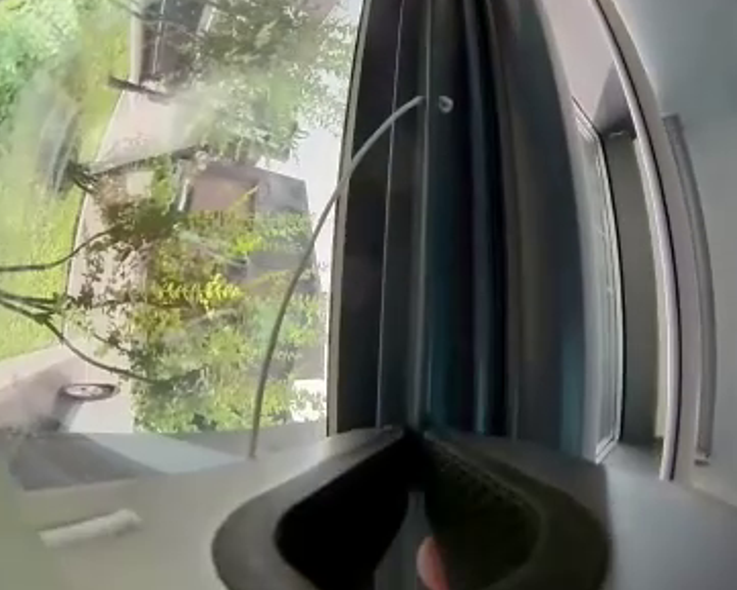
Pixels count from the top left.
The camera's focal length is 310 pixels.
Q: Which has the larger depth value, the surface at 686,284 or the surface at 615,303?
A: surface at 615,303
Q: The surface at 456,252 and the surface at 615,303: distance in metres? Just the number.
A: 0.649
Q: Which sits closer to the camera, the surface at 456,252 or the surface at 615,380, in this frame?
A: surface at 456,252
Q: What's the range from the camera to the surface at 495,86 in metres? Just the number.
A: 0.117
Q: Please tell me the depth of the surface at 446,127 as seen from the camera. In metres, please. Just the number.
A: 0.116
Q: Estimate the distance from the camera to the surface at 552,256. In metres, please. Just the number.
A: 0.105
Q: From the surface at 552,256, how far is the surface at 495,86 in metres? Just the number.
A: 0.084
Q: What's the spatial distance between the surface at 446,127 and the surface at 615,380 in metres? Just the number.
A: 0.677
